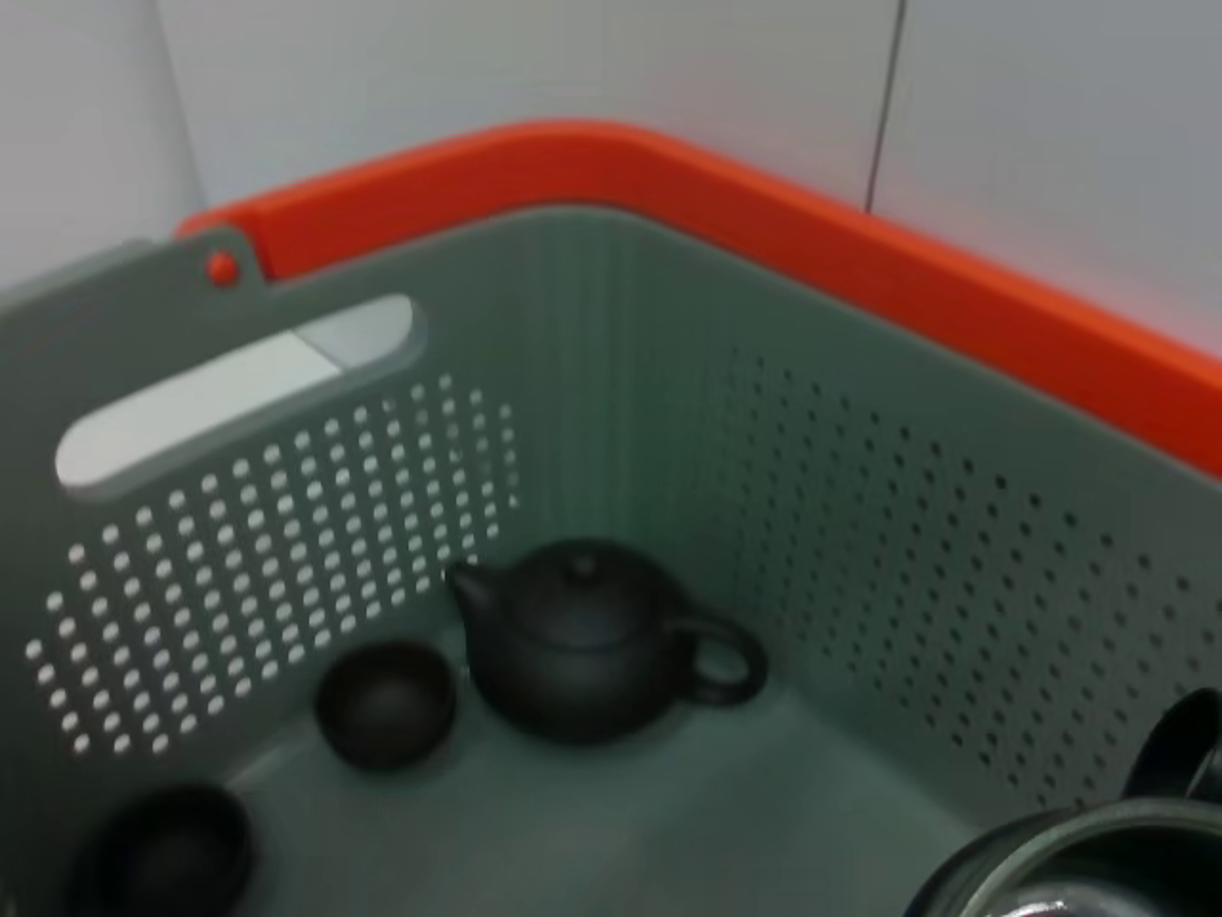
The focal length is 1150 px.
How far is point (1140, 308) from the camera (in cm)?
27.5
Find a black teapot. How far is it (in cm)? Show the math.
Location: (583, 635)
Endpoints: (471, 665), (702, 616)
Span in the image = sqrt((702 - 471)^2 + (665 - 616)^2) = 236 px
Real span: about 8.5 cm
Distance = focal length * real span / span in the image = 1150 * 8.5 / 236 = 41.4 cm
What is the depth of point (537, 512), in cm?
44.4
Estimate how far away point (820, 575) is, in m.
0.389
